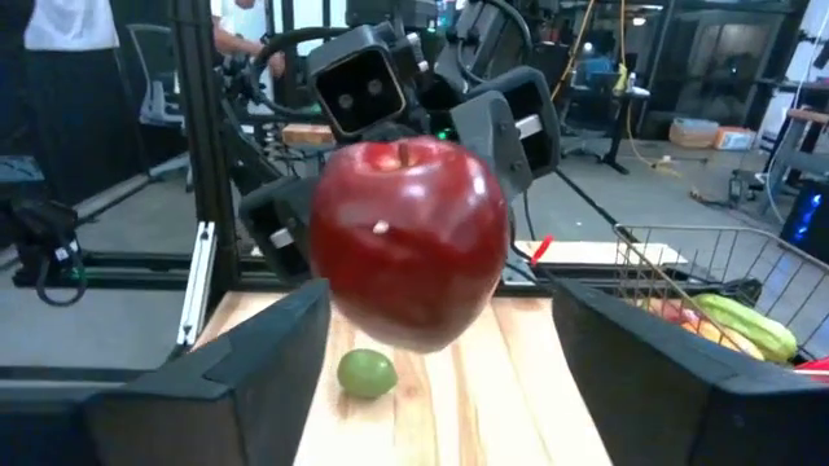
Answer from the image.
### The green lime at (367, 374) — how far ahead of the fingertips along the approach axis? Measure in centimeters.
Approximately 24.2cm

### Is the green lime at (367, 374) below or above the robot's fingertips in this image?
Below

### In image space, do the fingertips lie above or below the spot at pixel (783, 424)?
Above

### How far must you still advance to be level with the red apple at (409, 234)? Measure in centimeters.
Approximately 3.7cm

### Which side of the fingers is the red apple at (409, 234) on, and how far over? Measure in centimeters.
Left 1.1cm

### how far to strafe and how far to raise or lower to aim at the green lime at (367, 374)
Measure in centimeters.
Left 5.5cm; down 22.3cm

